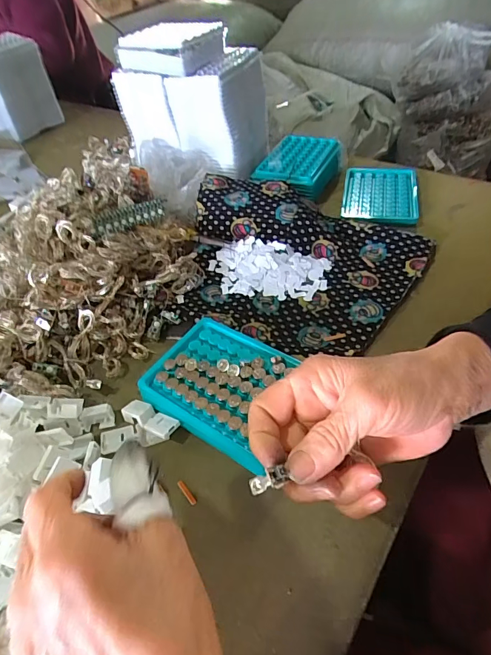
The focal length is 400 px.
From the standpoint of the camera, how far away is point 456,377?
0.753 feet

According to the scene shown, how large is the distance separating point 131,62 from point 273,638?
25.71 inches

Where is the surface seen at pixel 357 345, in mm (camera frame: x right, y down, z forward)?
(108, 17, 386)

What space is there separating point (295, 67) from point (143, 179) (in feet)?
5.681

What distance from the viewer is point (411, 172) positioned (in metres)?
0.582

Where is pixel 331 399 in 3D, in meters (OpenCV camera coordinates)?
(0.049, 0.041, 0.229)

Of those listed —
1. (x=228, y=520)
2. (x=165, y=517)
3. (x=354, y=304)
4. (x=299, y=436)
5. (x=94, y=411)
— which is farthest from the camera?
(x=354, y=304)

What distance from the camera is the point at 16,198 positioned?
67.2cm

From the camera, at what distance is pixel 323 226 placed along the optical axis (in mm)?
494

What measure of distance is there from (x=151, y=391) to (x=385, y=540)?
0.695 feet

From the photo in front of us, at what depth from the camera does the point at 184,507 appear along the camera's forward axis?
11.96 inches

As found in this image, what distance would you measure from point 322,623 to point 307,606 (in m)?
0.012

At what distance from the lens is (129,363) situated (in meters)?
0.408

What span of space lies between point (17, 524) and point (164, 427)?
12.4cm

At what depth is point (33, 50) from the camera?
31.26 inches

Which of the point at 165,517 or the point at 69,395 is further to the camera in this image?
the point at 69,395

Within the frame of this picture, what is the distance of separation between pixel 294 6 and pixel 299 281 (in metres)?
2.255

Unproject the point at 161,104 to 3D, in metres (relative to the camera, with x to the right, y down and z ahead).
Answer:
(-0.117, -0.312, 0.559)

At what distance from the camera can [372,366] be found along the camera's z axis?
22.7 cm

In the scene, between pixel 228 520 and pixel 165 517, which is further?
pixel 228 520

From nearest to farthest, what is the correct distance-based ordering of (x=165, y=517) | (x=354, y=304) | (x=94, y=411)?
(x=165, y=517) < (x=94, y=411) < (x=354, y=304)

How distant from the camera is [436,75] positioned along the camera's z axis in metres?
1.420

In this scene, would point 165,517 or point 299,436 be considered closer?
point 165,517
